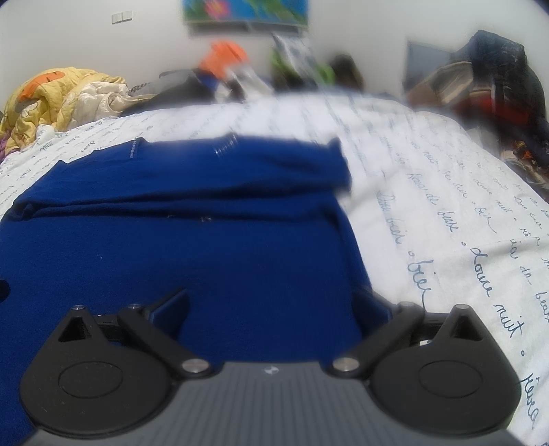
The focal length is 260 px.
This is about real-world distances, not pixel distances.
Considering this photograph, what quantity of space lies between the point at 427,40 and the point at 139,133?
7.461ft

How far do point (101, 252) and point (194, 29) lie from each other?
228.9cm

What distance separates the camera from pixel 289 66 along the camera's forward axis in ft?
6.566

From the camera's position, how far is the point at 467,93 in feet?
3.231

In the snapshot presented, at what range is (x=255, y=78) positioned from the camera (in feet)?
2.360

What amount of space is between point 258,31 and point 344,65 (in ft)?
3.146

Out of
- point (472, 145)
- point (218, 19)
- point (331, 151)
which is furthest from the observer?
point (218, 19)

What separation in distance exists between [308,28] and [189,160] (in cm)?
260.4

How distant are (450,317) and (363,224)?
13.9 cm

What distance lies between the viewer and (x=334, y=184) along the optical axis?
0.231 metres

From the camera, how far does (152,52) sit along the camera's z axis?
5.097 feet

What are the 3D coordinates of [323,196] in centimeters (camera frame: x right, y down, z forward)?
(4.2, -2.9, 21.6)

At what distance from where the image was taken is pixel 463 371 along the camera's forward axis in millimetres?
44

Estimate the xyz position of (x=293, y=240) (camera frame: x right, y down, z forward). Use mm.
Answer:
(13, 7, 179)

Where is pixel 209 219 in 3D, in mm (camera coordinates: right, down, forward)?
(-52, -8, 198)

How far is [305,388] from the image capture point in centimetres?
4.9

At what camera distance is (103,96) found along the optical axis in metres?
0.605

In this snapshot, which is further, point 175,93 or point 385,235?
point 175,93

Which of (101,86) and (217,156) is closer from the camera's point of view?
(217,156)

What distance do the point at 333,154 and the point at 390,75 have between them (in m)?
2.400

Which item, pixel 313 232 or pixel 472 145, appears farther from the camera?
pixel 472 145

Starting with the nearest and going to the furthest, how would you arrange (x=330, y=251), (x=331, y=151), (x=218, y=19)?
1. (x=330, y=251)
2. (x=331, y=151)
3. (x=218, y=19)

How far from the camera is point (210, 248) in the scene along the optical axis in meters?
0.172
